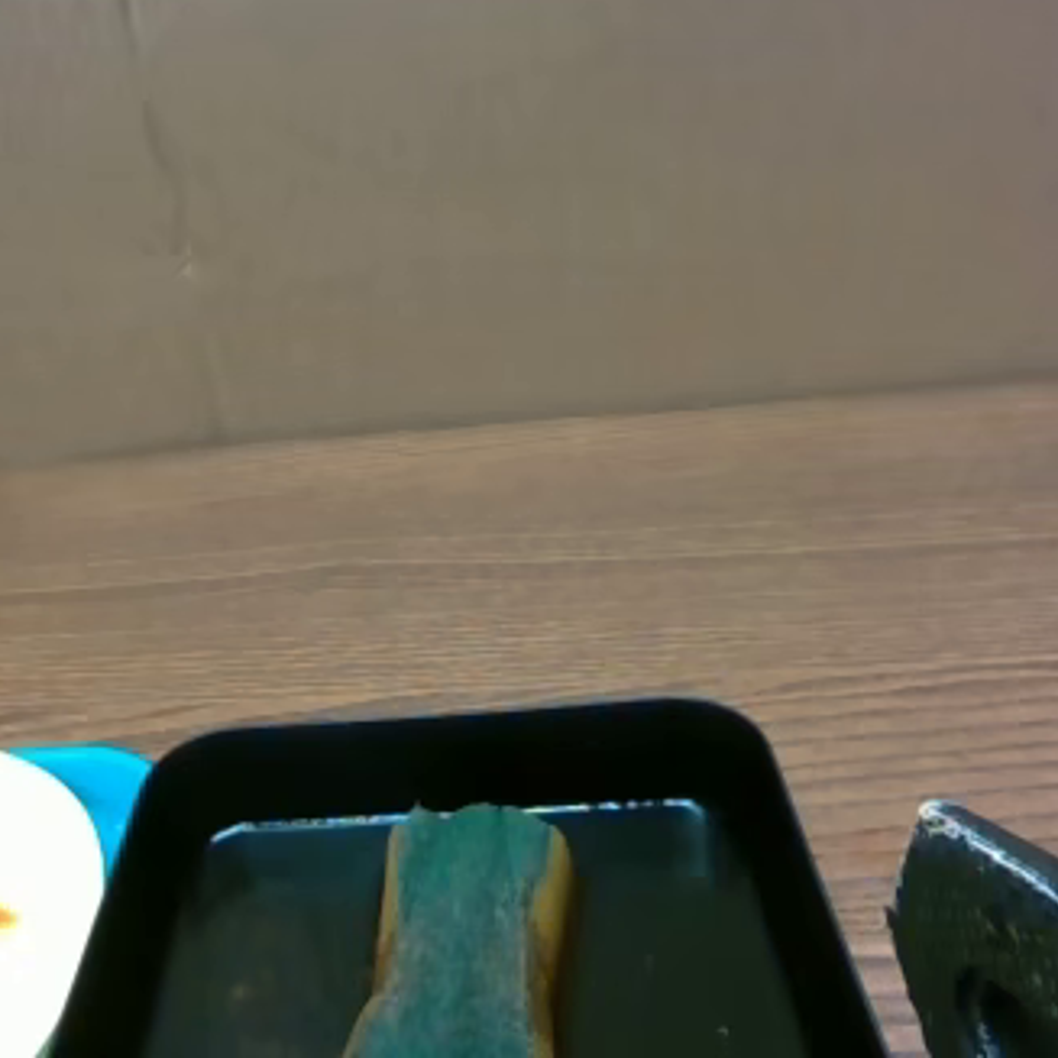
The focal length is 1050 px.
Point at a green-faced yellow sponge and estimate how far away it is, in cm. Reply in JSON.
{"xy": [473, 862], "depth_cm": 28.9}
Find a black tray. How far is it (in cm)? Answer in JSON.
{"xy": [237, 923], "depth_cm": 31.6}
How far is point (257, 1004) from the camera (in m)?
0.290
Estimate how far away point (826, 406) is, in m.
0.602
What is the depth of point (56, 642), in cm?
48.0
